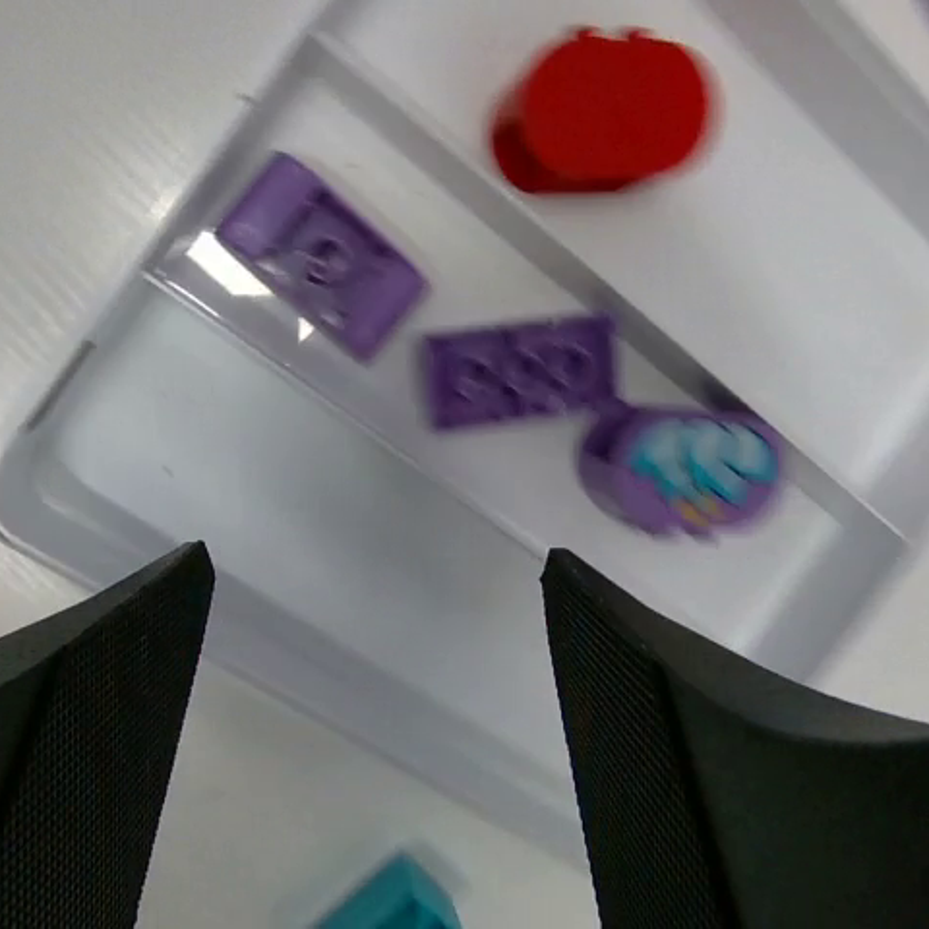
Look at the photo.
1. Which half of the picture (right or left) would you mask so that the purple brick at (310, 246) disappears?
Left.
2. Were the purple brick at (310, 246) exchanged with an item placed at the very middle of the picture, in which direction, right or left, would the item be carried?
Left.
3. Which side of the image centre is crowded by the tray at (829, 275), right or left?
Right.
